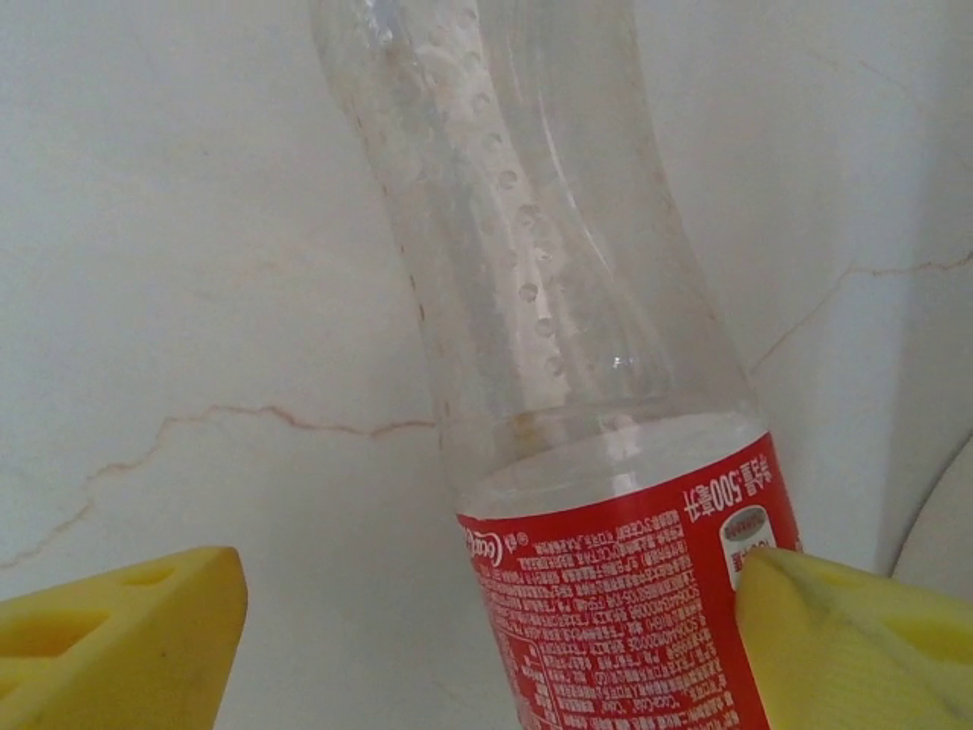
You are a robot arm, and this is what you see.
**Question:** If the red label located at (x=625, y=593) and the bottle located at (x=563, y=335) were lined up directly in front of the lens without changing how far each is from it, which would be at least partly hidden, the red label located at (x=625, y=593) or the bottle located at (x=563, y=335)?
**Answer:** The bottle

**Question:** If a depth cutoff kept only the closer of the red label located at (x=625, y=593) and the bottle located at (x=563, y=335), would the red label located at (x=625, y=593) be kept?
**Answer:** Yes

